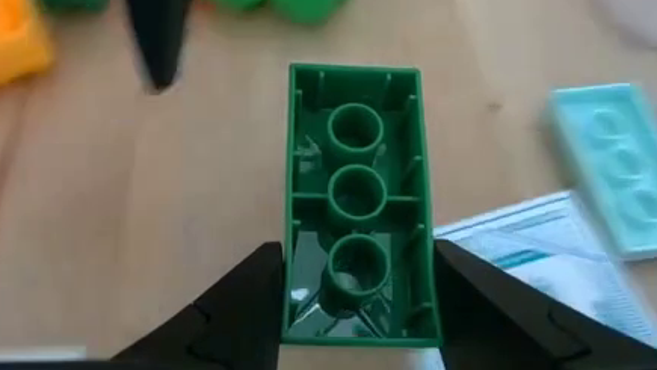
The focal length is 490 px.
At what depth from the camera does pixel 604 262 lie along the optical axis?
14.3cm

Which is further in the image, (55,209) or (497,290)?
(55,209)

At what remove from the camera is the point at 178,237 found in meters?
0.16

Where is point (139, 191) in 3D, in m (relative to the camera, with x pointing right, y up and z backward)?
(-0.068, -0.002, -0.172)

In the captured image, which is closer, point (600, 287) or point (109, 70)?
point (600, 287)

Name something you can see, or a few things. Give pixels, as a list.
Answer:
- flat green brick [358,204]

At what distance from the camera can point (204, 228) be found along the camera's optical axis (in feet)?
0.54

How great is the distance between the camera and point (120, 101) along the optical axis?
0.19 meters

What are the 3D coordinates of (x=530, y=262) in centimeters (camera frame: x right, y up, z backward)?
(5.7, -2.2, -14.2)

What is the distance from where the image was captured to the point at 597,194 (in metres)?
0.16

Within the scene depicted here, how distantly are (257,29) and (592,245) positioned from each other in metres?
0.15

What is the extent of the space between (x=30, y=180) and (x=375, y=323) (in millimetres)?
141

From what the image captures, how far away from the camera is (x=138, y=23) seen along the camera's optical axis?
9.2cm

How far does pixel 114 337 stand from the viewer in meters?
0.15

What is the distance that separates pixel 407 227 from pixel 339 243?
0.066ft

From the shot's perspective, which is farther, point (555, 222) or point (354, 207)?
point (555, 222)

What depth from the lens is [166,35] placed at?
93mm

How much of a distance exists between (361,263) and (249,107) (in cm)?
10.2
